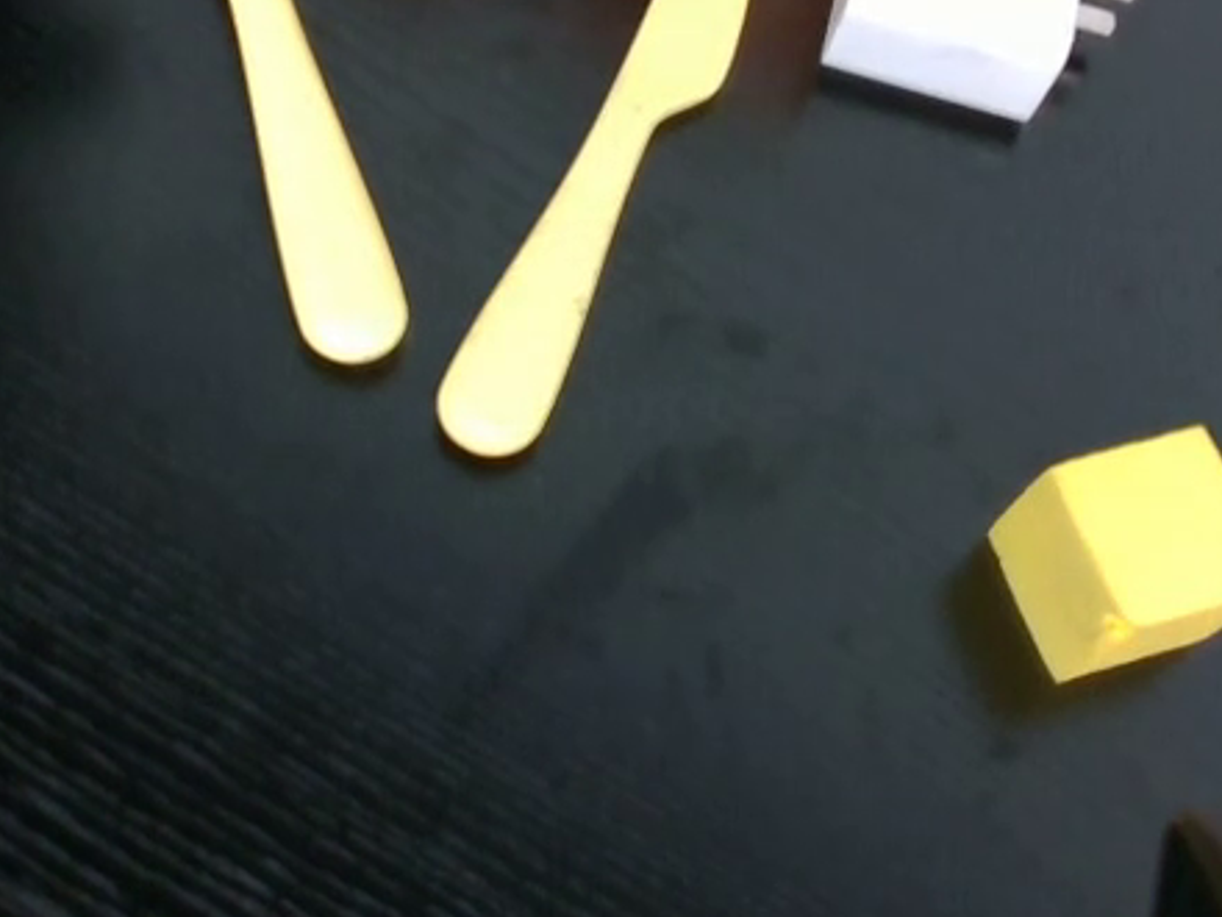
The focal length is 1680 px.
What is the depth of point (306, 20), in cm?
38.5
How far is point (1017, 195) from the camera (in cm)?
39.8
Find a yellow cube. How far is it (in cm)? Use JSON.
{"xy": [1137, 551], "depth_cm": 32.4}
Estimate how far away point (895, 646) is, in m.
0.346
